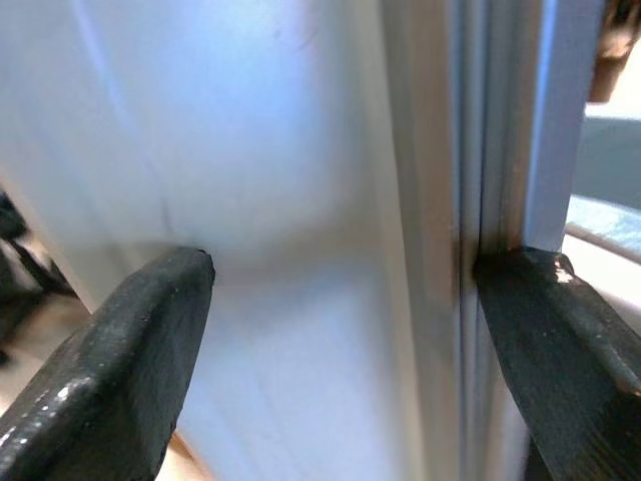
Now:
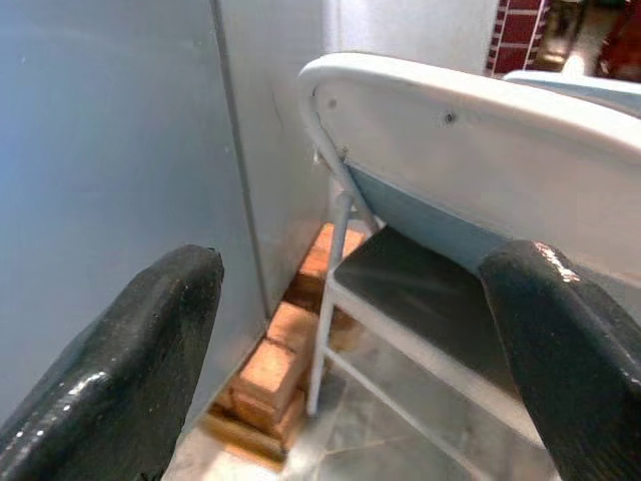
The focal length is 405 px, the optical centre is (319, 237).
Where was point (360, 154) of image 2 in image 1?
hidden
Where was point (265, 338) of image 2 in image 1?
hidden
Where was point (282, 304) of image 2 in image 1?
hidden
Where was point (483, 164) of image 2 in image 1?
hidden
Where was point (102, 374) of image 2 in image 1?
on the gripper
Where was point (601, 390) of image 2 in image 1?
on the gripper
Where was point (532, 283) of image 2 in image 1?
on the gripper
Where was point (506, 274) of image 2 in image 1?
on the gripper
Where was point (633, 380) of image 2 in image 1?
on the gripper
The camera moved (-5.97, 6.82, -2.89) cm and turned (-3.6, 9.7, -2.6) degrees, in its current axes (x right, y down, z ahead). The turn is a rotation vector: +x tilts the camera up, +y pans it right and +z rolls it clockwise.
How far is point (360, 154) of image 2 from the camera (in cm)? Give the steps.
Match in image 1: hidden, so can't triangulate
Estimated depth ≈ 45.7 cm
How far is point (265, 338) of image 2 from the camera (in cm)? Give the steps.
Match in image 1: hidden, so can't triangulate
Estimated depth ≈ 78.4 cm
